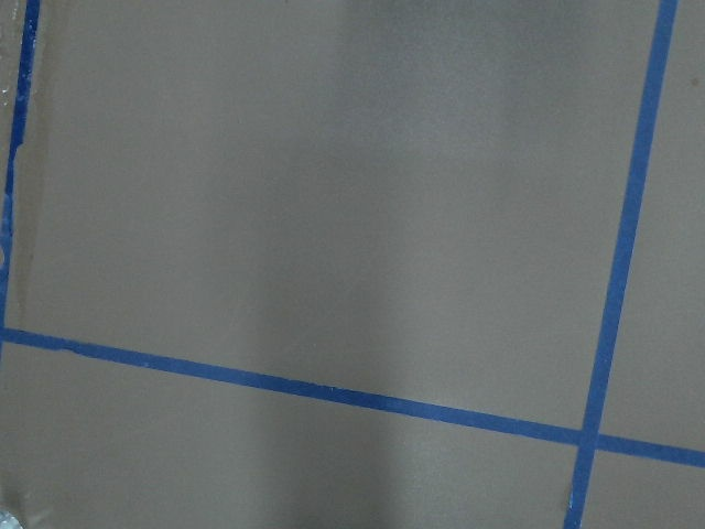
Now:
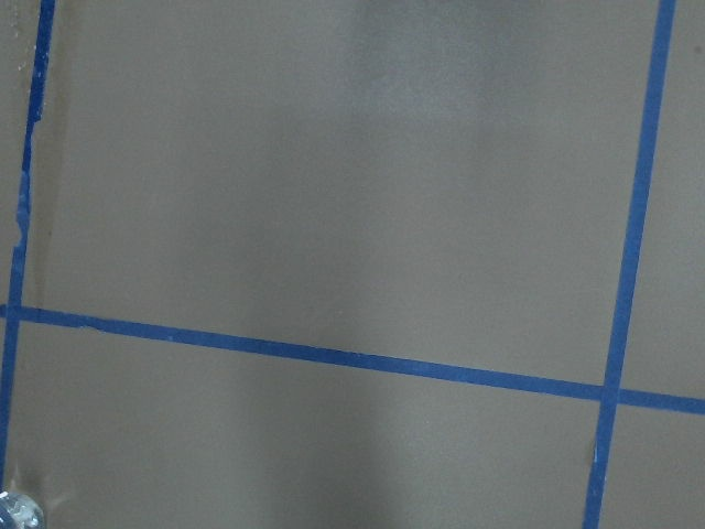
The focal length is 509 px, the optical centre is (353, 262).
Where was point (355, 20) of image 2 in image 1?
[334, 47]
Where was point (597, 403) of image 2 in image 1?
[575, 448]
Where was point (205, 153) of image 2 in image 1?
[182, 181]
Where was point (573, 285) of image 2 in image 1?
[553, 326]
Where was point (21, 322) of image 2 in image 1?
[4, 343]
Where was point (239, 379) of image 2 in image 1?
[213, 408]
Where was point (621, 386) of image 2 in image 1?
[600, 431]
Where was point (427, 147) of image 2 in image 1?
[406, 179]
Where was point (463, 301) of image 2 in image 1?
[439, 338]
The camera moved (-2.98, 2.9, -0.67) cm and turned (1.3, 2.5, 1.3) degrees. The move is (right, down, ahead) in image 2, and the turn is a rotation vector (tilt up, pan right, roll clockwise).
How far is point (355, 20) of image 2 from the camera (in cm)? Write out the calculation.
Same point in image 1: (334, 47)
Lens distortion: small
With the camera's turn undone = (334, 47) rotated by (-1.3, -2.5, -1.3) degrees = (307, 61)
Disparity in x = 307 − 355 = -48 px
Pixels from centre = 307 − 353 = -46 px
Depth = (focal length × move right − pixels from centre × move ahead) / disparity = (509 × (-2.98) − (-46) × (-0.67)) / (-48) = (-1516.82 − 30.82) / (-48) = -1547.64 / (-48) = 32.2 cm
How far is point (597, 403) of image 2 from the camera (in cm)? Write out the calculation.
Same point in image 1: (575, 448)
Lens distortion: small
With the camera's turn undone = (575, 448) rotated by (-1.3, -2.5, -1.3) degrees = (555, 453)
Disparity in y = 453 − 403 = 50 px
Pixels from centre = 453 − 262 = 191 px
Depth = (focal length × move down − pixels from centre × move ahead) / disparity = (509 × 2.9 − 191 × (-0.67)) / 50 = (1476.1 − (-127.97)) / 50 = 1604.07 / 50 = 32.1 cm
